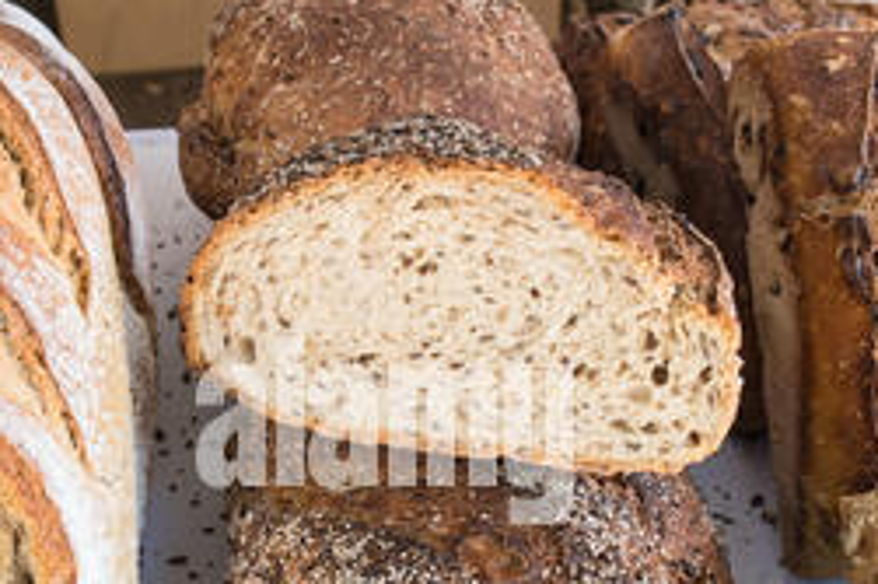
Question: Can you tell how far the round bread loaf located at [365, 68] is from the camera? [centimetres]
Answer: 72.2

